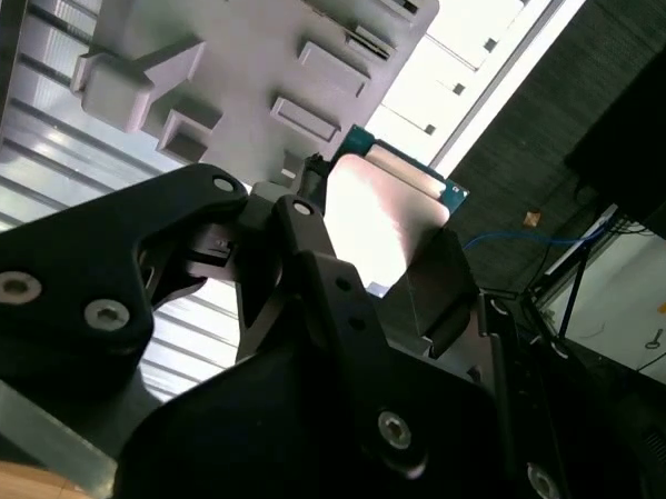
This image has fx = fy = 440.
In camera coordinates, the grey fixture plate at column 238, row 49 has a depth of 33.6 centimetres.
Seen from the camera, the cpu at column 376, row 211 lies at a depth of 15.0 centimetres.
The spot at pixel column 650, row 307 lies at roughly 139.1 centimetres from the camera.
Between the spot at pixel column 630, row 105 and the spot at pixel column 156, row 260, the object deeper in the scene is the spot at pixel column 630, row 105.
The distance separating the grey fixture plate at column 238, row 49 and the cpu at column 376, row 211 is roughly 25.0 centimetres.
As for the spot at pixel column 606, row 359 and the spot at pixel column 76, row 233, the farther away is the spot at pixel column 606, row 359.
